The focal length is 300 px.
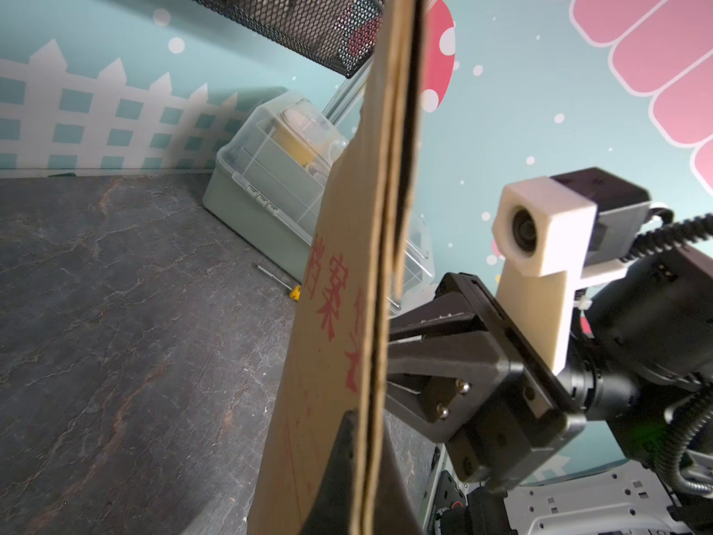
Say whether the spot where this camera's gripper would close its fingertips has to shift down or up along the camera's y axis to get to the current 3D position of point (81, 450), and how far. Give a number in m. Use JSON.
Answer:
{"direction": "down", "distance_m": 0.113}

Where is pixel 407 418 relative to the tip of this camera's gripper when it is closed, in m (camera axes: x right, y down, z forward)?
(0.026, 0.029, 0.068)

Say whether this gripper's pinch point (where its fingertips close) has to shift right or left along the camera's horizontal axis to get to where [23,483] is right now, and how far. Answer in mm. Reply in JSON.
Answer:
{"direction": "left", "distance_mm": 279}

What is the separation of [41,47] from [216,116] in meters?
0.24

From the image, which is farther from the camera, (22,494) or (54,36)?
(54,36)

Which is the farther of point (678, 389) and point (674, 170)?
point (674, 170)

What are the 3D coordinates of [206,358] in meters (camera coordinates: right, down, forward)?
(-0.202, 0.114, 0.411)

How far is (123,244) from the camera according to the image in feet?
1.36

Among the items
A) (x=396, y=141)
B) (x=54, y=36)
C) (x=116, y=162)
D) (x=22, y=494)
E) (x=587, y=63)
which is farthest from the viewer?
(x=587, y=63)

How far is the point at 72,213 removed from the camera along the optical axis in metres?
0.39

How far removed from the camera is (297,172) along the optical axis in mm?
479

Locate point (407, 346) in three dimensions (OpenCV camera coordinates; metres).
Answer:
(0.025, 0.037, 0.149)

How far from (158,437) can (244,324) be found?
0.17 metres

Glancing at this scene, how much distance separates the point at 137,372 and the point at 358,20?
44.0 cm

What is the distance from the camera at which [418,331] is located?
0.16 meters

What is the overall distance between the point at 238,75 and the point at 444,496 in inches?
30.71

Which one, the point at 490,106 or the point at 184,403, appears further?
the point at 490,106

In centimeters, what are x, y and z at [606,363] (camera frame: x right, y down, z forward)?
(15.4, 5.5, 18.2)

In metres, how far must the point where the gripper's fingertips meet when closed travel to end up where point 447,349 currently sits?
0.07

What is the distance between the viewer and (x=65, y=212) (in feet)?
1.26

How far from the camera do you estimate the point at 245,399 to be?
0.42 metres

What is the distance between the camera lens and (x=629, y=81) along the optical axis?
19.57 inches

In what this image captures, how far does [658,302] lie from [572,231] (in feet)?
0.32

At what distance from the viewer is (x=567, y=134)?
0.55m

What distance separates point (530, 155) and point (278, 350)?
592 millimetres

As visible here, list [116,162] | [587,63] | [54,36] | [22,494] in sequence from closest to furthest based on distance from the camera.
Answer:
[22,494], [54,36], [116,162], [587,63]

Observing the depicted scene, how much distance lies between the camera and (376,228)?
79 millimetres
